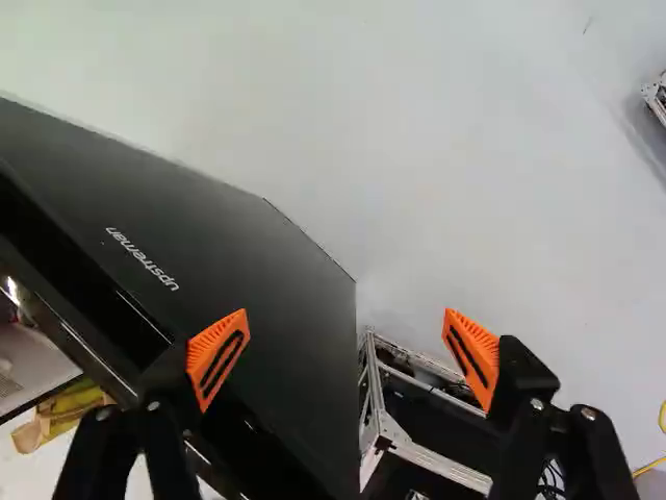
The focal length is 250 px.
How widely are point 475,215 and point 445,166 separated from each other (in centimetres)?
20.3

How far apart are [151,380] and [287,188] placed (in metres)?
0.877

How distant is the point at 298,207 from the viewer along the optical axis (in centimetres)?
91.7

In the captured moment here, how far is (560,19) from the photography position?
0.813m

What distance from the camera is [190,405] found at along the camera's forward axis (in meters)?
0.117

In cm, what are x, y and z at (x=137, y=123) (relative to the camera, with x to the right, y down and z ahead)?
(-77.1, -51.7, 91.9)

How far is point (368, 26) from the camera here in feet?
2.782

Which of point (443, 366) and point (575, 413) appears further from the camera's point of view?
point (443, 366)

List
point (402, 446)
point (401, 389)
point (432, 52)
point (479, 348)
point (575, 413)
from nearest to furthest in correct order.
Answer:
point (575, 413) < point (479, 348) < point (402, 446) < point (401, 389) < point (432, 52)

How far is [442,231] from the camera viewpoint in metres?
0.899

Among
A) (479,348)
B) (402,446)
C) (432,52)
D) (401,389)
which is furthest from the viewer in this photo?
(432,52)

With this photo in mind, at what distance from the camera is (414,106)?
0.867 metres

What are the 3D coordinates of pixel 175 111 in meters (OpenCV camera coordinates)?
(-0.621, -0.552, 0.911)

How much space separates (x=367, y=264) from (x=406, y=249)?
0.150m

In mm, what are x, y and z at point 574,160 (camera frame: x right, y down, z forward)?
(818, -351, 856)

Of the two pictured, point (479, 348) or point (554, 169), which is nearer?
point (479, 348)

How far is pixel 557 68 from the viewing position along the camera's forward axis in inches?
32.69

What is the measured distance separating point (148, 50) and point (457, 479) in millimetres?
1534

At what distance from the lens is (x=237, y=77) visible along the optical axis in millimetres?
886

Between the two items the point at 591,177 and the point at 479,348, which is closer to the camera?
the point at 479,348

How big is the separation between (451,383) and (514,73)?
3.625 ft

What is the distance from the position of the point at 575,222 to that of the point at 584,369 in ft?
1.833

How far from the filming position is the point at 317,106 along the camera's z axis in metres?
0.881
